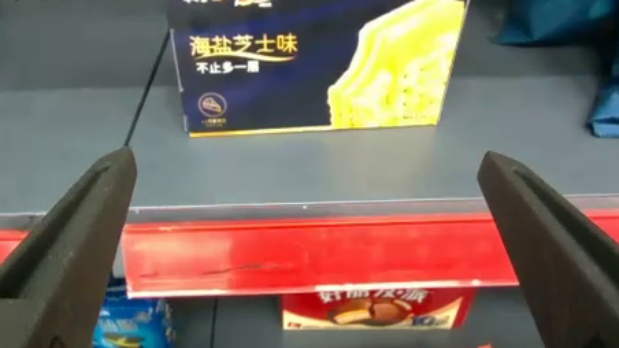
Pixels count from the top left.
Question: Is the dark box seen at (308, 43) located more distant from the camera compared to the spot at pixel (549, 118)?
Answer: no

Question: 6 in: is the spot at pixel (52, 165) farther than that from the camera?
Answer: yes

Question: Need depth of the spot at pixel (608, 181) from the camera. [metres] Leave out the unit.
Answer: 0.274

